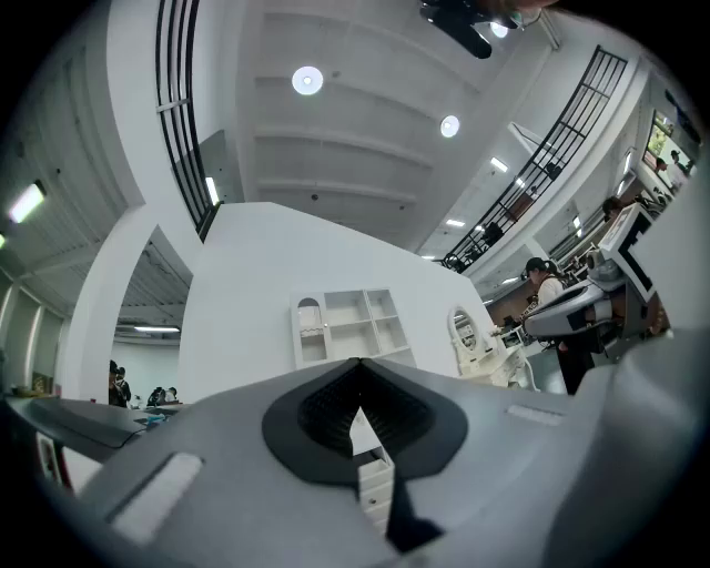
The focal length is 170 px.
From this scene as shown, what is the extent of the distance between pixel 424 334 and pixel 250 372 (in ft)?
5.758

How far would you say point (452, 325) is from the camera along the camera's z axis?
1.870 metres

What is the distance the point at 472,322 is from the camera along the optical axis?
2.018 metres

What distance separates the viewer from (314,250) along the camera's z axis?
197.4cm

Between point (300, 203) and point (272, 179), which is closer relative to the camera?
point (272, 179)

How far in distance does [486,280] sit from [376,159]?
15.818ft

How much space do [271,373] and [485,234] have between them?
18.169 feet

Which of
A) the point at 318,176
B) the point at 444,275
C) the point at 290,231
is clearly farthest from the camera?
the point at 318,176

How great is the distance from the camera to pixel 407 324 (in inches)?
69.75

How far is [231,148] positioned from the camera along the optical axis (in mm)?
2196

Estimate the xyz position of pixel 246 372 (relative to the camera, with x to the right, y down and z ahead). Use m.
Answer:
(-0.911, 0.756, 1.129)

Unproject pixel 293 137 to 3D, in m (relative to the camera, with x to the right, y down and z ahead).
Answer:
(-1.502, -3.375, 3.063)

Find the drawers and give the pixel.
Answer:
(373, 480)

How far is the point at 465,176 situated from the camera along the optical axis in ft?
12.502

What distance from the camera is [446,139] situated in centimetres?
350.2

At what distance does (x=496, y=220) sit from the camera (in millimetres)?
3630

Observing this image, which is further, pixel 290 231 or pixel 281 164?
pixel 281 164

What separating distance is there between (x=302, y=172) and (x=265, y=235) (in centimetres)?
299.9
